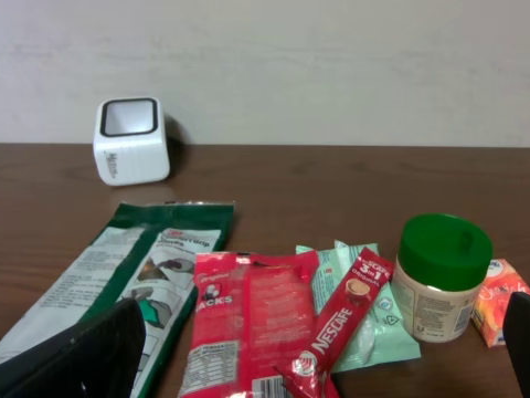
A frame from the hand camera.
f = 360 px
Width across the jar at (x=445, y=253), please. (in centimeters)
About 6.0 cm.
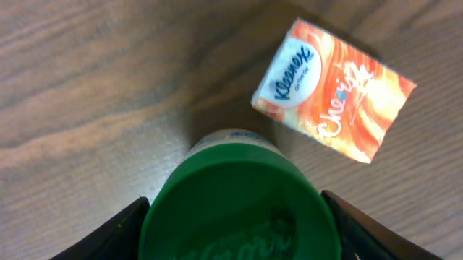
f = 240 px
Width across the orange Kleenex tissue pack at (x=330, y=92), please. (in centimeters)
About 5.2 cm.
